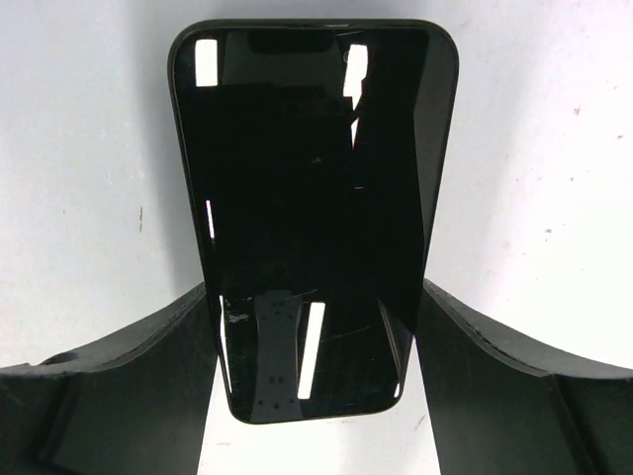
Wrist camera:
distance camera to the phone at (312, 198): 113 mm
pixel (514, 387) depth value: 68 mm
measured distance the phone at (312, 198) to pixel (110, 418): 72 mm
